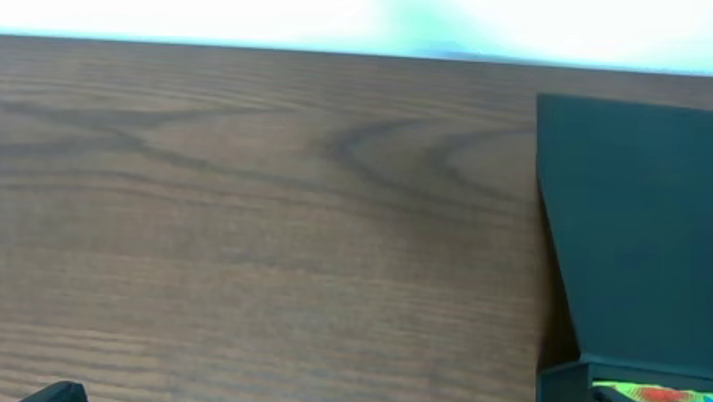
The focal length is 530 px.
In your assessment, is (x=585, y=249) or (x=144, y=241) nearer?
(x=585, y=249)

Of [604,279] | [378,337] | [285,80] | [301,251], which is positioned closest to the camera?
[604,279]

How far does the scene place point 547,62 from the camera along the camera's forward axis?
1.647 ft

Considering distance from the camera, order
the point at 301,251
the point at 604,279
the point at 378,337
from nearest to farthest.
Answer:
the point at 604,279 → the point at 378,337 → the point at 301,251

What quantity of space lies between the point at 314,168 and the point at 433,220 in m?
0.11

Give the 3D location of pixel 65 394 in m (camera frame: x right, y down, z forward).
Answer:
(-0.049, 0.033, 0.085)

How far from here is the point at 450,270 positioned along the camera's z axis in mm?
419

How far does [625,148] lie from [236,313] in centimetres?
35.2

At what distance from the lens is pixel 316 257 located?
1.382 ft

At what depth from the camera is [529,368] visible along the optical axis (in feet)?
1.28

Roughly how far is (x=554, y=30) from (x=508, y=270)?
0.23 m

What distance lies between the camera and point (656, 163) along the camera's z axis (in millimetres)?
457

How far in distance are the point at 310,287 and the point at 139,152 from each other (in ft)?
0.64

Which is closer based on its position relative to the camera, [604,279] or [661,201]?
[604,279]

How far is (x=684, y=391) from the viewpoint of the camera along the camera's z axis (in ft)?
1.18

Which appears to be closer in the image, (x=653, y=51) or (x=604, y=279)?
(x=604, y=279)

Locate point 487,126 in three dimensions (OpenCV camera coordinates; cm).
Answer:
(11.3, -6.5, 47.1)

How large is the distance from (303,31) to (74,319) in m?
0.32

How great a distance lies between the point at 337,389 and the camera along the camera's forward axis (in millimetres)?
382

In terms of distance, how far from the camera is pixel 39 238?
0.42 metres

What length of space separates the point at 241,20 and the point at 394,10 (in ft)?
0.47

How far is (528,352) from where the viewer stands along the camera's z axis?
0.40 metres

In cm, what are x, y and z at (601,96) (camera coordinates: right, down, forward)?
(21.7, -9.2, 48.4)
